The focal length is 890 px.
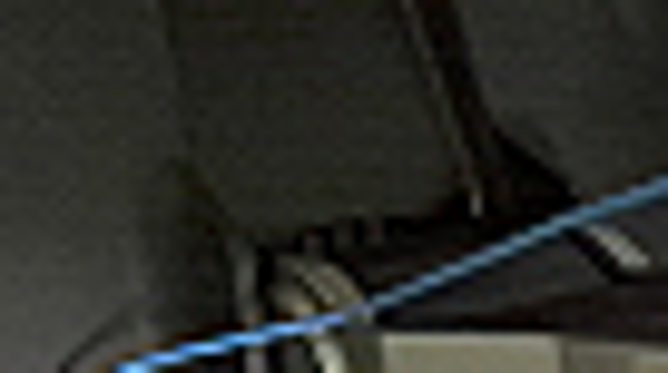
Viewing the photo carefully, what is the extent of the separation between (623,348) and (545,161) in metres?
0.29

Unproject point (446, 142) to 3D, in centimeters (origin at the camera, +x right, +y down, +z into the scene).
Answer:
(6.6, -2.8, 56.4)

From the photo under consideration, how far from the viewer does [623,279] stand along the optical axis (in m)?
0.40

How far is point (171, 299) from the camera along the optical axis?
42.4 centimetres

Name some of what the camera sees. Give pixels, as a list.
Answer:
- thin blue cable (505,250)

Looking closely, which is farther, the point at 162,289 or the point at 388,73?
the point at 388,73

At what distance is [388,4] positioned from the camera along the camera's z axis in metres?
0.58

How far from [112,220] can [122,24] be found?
0.339 ft

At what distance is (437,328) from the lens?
1.149ft

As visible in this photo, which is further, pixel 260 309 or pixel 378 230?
pixel 378 230

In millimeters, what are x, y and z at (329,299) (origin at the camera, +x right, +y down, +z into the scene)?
(-4, 46, 386)

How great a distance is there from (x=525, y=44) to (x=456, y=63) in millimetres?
47

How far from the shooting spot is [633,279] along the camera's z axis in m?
0.40

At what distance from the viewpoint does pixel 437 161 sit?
0.56m

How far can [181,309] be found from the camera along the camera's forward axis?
0.42m

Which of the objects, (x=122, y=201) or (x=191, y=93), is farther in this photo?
(x=191, y=93)

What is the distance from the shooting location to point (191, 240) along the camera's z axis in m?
0.43

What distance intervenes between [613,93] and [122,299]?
0.35 meters
